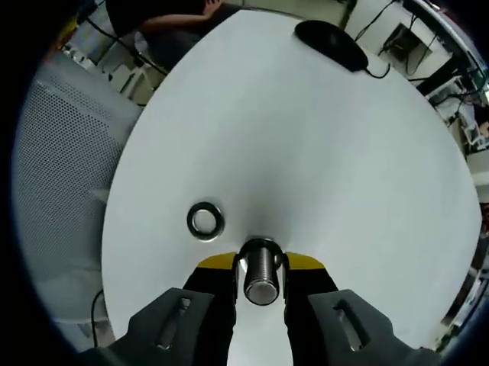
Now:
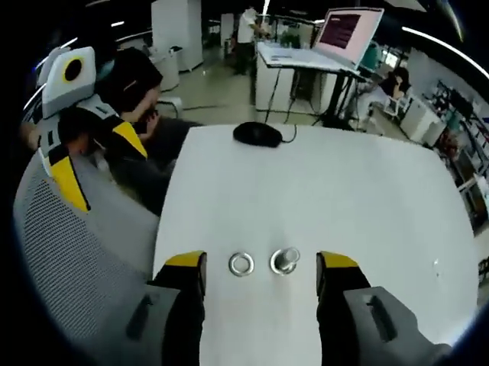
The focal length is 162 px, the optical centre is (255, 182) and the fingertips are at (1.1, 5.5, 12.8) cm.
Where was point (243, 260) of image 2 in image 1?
[211, 217]
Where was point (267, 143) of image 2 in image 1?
[344, 62]
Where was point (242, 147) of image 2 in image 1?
[303, 49]
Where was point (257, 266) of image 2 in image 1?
[224, 233]
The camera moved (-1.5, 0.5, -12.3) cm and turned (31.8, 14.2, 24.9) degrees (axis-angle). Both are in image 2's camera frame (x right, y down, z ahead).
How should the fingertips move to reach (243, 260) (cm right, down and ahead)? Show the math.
Match in image 1: (211, 217)
Lens distortion: small
Without the rotation = (211, 217) rotated by (-31.8, -14.2, -24.9) degrees = (191, 389)
Shift in y = 389 - 260 = 129 px
Pixels from centre = 389 - 182 = 207 px
Depth = (focal length × move down - pixels from centre × move ahead) / shift = (162 × 0.5 - 207 × (-12.3)) / 129 = (81 - (-2546.1)) / 129 = 2627.1 / 129 = 20.4 cm
Right of the camera ≈ -1.7 cm
Down from the camera ≈ 10.8 cm
From the fingertips = (right, down, depth) - fingertips = (-1.7, 10.8, 20.4) - (1.1, 5.5, 12.8) = (-2.8, 5.3, 7.6) cm
Between the fingers? no
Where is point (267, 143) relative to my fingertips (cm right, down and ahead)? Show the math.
Match in image 1: (344, 62)
Lens distortion: too large to triangulate
Depth ≈ 34.7 cm
Right of the camera ≈ 2.7 cm
Down from the camera ≈ -8.5 cm
From the fingertips = (right, down, depth) - fingertips = (2.7, -8.5, 34.7) - (1.1, 5.5, 12.8) = (1.6, -14.0, 21.9) cm
Between the fingers? no
